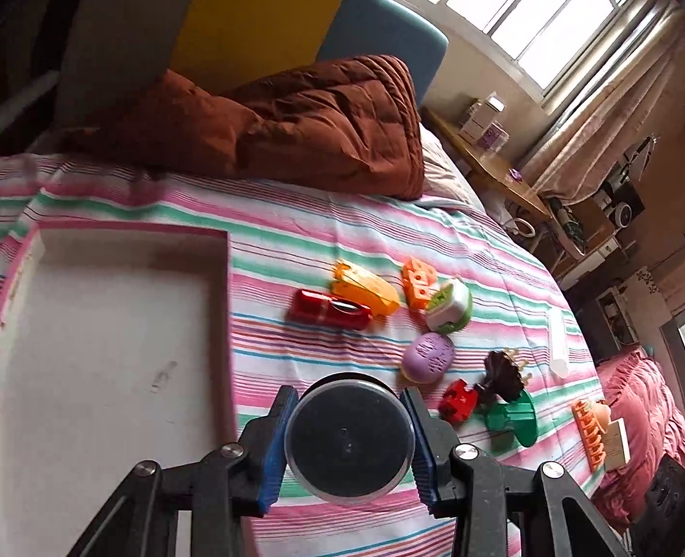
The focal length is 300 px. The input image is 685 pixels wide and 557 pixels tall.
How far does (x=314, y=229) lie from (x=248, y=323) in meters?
0.14

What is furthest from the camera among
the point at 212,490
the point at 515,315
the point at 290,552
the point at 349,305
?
the point at 515,315

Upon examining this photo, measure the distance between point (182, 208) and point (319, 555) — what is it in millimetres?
314

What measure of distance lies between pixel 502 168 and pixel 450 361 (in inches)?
43.66

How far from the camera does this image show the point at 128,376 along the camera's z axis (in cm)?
15.4

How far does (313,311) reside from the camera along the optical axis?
24.0 cm

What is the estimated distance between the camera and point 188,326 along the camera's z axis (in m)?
0.20

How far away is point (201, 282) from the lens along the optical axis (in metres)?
0.22

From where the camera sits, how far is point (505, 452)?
0.838 ft

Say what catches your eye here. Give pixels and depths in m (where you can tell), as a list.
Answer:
- pink tray (221, 288): 0.216 m
- clear canister (348, 440)
- striped bedspread (350, 227): 0.361 m

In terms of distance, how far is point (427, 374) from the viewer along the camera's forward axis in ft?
0.82

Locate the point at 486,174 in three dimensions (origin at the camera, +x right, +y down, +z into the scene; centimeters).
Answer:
(45.5, -34.7, 84.4)

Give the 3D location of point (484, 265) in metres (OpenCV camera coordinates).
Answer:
(0.239, -0.028, 0.470)

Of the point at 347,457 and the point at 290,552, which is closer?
the point at 347,457

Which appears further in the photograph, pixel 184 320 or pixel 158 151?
pixel 158 151

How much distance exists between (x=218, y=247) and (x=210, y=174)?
12.3 centimetres

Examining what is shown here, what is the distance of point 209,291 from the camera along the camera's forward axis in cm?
21.9

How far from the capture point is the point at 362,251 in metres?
0.34
